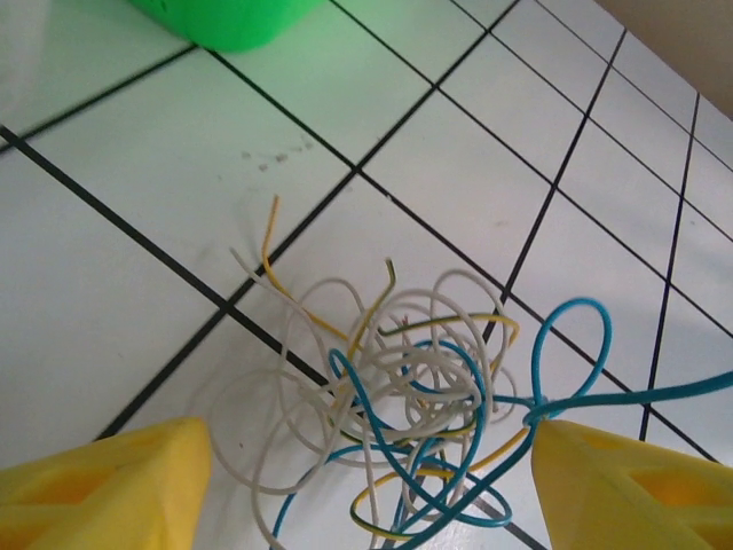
### Would the white basket at (21, 68) be close enough for the gripper if its fingertips can move just 9.1 centimeters?
No

### If the robot picked up the green basket at (225, 25), which horizontal direction would it need to carry it to reach the white basket at (21, 68)?
Left

